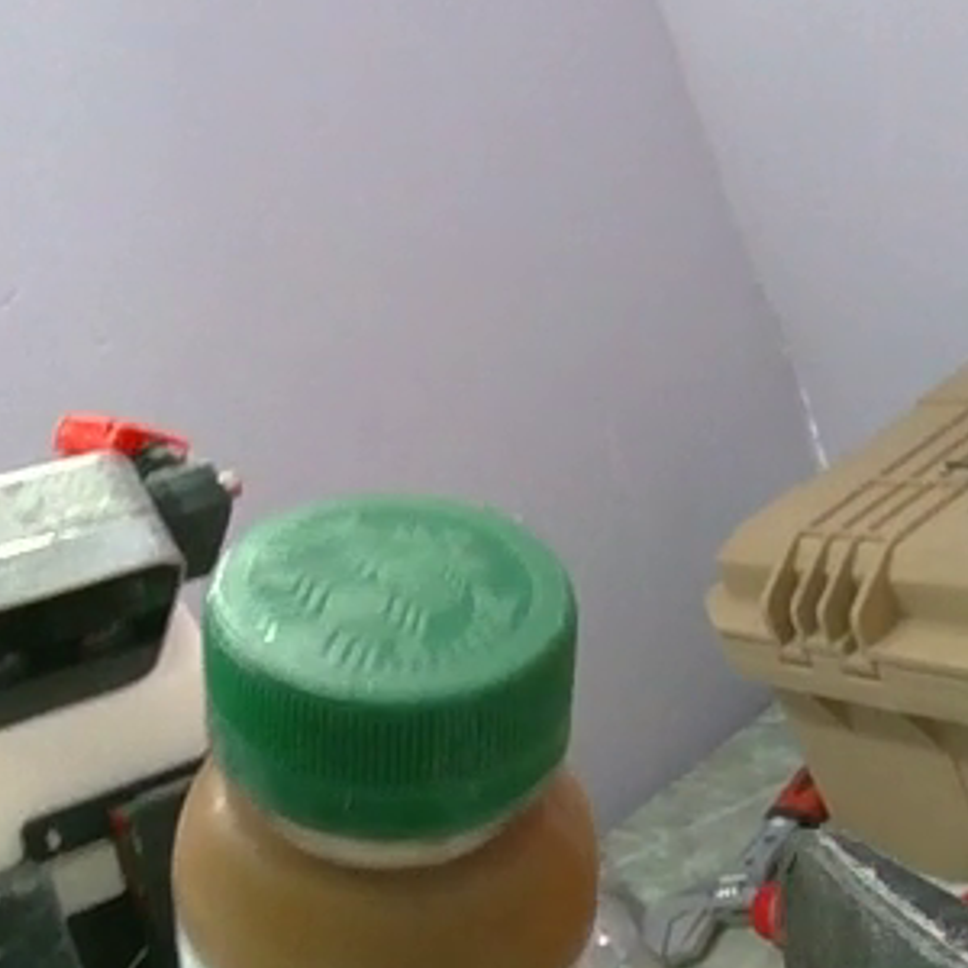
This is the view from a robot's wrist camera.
The green cap at (392,605) is roughly 38 mm across.
Looking through the camera, the green cap at (392,605) is about 147 mm away.
